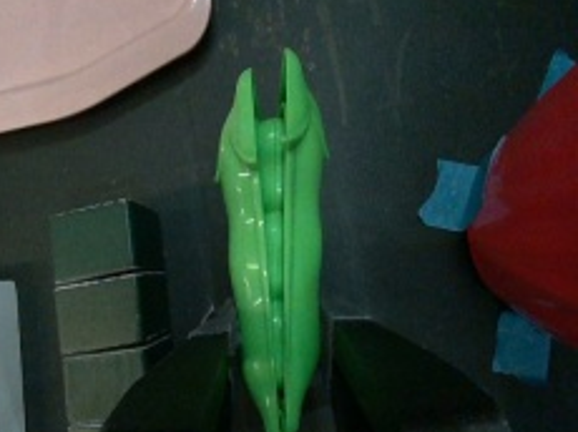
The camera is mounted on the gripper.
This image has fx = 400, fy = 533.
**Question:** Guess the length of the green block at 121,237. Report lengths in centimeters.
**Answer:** Around 4 cm

